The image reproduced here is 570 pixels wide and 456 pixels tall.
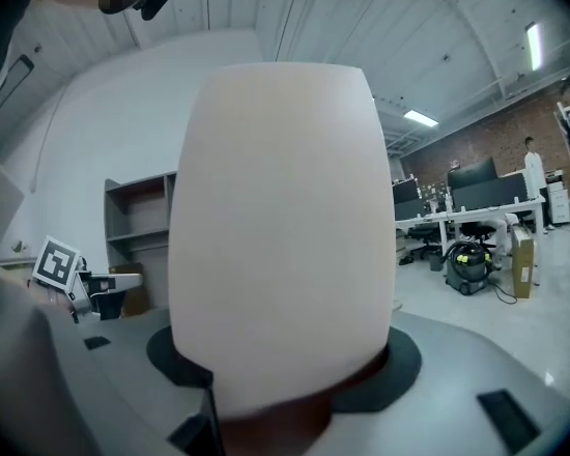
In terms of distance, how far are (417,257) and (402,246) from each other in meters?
0.353

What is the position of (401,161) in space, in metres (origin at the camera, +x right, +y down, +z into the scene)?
(3.656, -2.047, 4.034)

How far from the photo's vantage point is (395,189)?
6.586ft

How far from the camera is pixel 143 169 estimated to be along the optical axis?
0.576 meters

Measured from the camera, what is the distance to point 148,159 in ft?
1.916

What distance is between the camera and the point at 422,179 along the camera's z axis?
3.567m

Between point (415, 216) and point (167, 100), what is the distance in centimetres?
279.5

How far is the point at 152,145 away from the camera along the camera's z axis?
0.590m

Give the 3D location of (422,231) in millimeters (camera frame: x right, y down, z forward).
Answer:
(2430, 85, 2285)

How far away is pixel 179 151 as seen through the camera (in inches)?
24.88

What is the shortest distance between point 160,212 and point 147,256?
209 mm

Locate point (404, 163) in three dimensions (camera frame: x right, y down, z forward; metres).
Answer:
(3.706, -1.956, 3.962)

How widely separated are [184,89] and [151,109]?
9.02 inches

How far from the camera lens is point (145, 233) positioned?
0.470m

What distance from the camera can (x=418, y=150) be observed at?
3.498 meters

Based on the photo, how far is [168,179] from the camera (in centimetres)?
51.5

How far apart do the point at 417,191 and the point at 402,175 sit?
3154mm

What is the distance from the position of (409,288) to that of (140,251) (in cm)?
260.5
